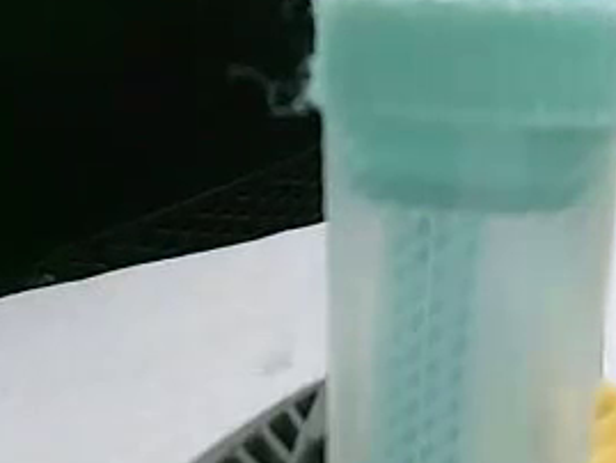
dist the point at (225,19) to the point at (282,276) (meters):
0.225
the point at (225,19) z distance from camera (meters):
0.678
the point at (273,223) depth estimate (meters):
0.769
